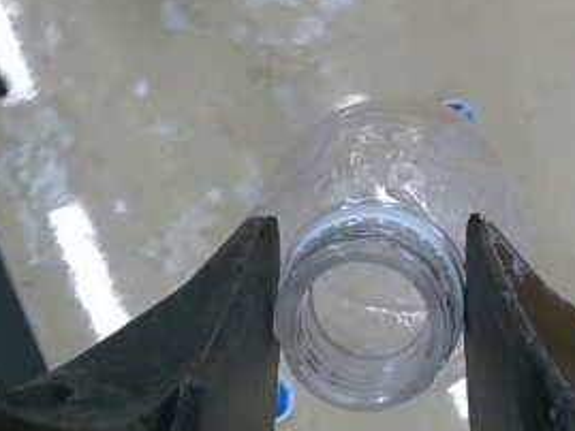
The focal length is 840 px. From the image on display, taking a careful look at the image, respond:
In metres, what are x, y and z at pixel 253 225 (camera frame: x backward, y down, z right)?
(-0.144, 0.001, -0.005)

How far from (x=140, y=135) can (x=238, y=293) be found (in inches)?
15.95

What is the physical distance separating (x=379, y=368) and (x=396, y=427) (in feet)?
1.20

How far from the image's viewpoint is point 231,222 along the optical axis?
504 millimetres

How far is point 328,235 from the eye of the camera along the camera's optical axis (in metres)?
0.15

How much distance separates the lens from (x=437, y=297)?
15.4 cm

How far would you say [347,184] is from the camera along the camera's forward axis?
6.80 inches

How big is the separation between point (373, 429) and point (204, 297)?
41.8 cm

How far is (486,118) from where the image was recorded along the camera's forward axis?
1.660ft

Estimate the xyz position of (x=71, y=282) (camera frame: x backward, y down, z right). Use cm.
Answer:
(-50.3, 3.7, -12.2)

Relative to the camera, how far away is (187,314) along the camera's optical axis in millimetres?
102

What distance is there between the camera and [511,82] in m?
0.51

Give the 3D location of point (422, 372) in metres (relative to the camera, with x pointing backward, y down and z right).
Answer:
(-0.156, 0.029, 0.025)

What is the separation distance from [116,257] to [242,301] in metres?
0.41

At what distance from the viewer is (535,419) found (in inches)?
3.11

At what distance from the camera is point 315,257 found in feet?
0.49
